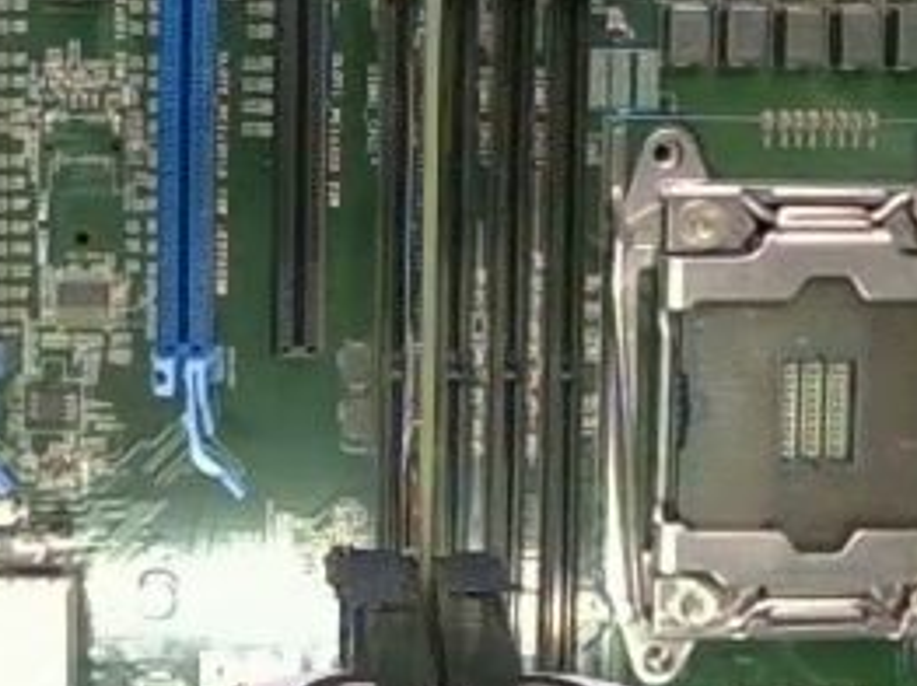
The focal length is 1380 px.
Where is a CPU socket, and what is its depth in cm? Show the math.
Pixel: (824, 467)
Edges: (826, 187), (826, 635)
Size in pixels = 635 - 187 = 448 px
True size ~ 8.3 cm
Depth = focal length * true size / size in pixels = 1380 * 8.3 / 448 = 25.6 cm
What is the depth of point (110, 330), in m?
0.26
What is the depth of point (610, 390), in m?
0.26
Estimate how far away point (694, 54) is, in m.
0.25
